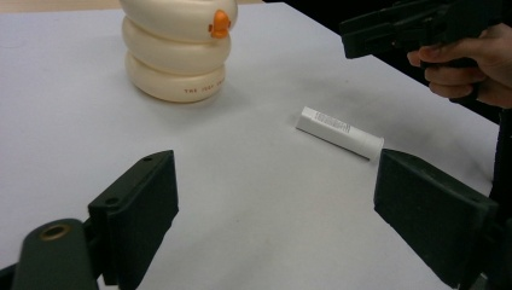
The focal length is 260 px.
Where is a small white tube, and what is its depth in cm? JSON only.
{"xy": [316, 123], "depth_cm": 27.8}
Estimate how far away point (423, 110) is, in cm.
40.6
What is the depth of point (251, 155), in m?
0.246
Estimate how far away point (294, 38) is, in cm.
47.7
